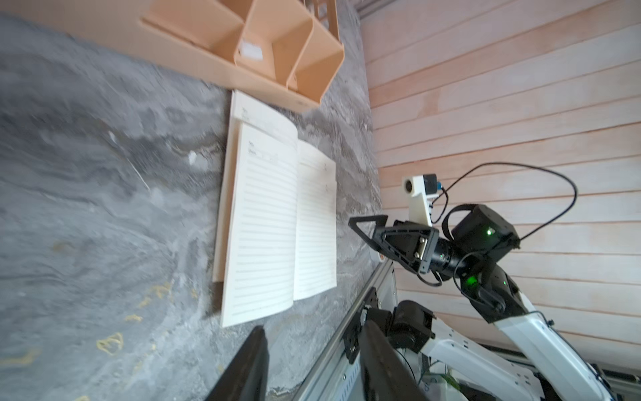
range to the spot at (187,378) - 20.7cm.
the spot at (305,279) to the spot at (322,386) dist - 17.8cm.
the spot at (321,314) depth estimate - 39.8cm.
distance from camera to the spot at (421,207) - 36.2cm.
